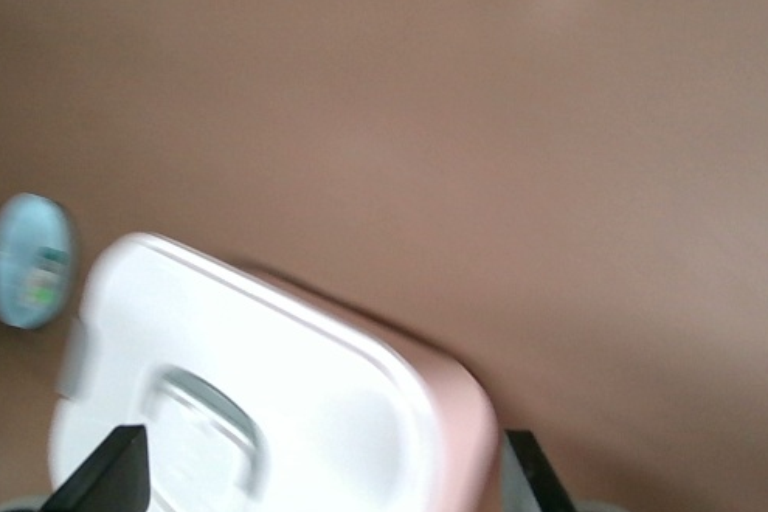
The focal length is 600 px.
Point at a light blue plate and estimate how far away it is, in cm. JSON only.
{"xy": [31, 241], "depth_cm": 84.5}
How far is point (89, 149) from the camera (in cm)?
80.7
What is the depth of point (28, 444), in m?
0.81
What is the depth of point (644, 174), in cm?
40.7
